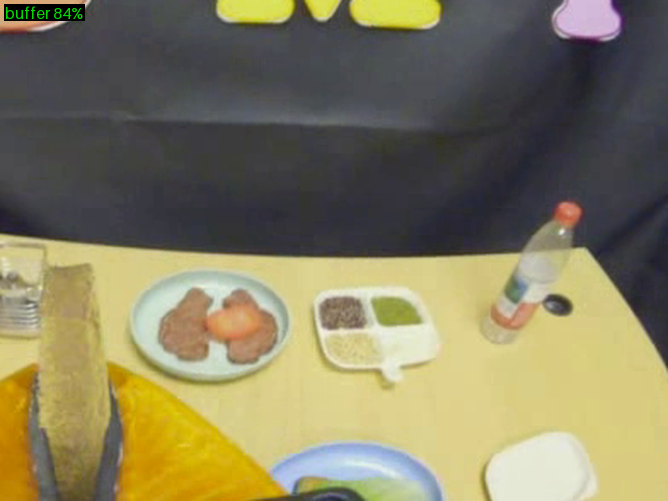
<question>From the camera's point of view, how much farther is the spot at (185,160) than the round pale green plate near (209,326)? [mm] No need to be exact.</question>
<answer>169</answer>
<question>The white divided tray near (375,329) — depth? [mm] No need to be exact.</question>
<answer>733</answer>
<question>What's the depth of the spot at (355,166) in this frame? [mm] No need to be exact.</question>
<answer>926</answer>
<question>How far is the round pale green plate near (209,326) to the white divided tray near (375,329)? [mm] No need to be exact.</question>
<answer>218</answer>
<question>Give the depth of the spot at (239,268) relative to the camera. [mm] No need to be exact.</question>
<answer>812</answer>
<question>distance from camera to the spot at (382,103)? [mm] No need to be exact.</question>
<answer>875</answer>
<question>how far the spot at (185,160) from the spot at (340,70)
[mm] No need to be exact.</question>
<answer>301</answer>
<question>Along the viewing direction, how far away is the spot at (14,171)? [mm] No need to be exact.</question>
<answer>784</answer>
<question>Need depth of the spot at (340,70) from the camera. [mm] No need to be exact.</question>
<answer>828</answer>
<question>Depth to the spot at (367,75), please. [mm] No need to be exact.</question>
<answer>843</answer>
